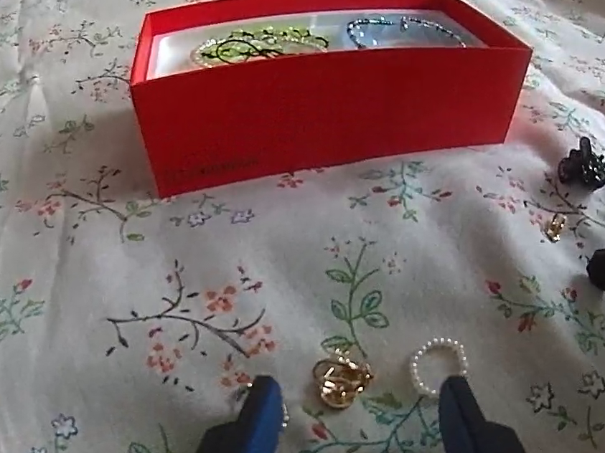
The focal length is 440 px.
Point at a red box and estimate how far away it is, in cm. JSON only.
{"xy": [325, 122], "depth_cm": 17.7}
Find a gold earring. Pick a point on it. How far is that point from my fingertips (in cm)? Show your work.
Where the fingertips would meet: at (356, 393), depth ~ 13.1 cm
Gold earring: at (341, 380), depth ~ 13.4 cm
Ahead = object depth - fingertip depth = 13.4 - 13.1 = 0.3 cm
Right of the fingertips ~ -0.5 cm
Down from the fingertips ~ -0.3 cm
Total distance = sqrt(ahead**2 + right**2 + down**2) = sqrt(0.3**2 + (-0.5)**2 + (-0.3)**2) = 0.7 cm
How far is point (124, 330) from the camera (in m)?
0.13
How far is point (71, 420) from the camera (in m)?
0.11
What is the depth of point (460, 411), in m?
0.10
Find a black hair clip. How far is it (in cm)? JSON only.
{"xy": [583, 164], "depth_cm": 18.5}
